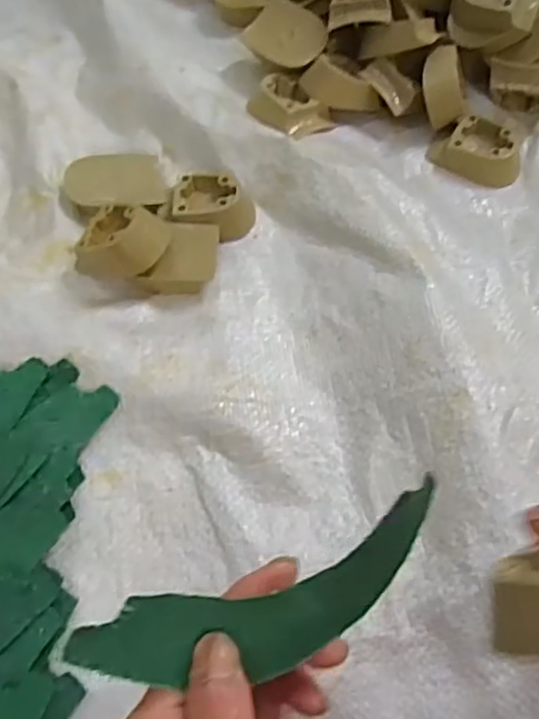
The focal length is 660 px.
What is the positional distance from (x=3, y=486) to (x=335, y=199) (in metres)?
0.233

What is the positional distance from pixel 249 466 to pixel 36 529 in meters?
0.101

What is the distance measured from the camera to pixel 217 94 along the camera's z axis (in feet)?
1.432

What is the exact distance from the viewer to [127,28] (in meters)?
0.451

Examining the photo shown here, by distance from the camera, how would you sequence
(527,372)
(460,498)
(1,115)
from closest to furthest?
(460,498)
(527,372)
(1,115)

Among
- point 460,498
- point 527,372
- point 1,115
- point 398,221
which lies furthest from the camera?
point 1,115

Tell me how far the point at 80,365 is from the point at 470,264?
0.731 feet

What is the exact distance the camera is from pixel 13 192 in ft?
1.346

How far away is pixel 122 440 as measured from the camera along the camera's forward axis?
33.1 centimetres

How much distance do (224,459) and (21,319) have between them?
0.432 ft

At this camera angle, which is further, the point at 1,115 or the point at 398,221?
the point at 1,115

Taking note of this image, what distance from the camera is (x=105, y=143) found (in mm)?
434

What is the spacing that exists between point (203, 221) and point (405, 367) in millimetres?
147

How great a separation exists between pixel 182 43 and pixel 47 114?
11.2cm

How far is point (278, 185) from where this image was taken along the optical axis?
1.314 ft

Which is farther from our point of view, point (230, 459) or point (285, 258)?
point (285, 258)

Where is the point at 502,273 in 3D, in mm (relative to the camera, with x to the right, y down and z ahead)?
(133, -49, 380)

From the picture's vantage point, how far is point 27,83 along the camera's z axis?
0.438 m

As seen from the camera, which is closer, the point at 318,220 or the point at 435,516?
the point at 435,516

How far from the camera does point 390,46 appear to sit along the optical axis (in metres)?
0.423

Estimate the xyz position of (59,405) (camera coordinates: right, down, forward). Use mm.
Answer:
(-105, 23, 329)

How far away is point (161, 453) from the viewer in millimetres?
329

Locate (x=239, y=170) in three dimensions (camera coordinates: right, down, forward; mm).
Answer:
(-19, -118, 411)
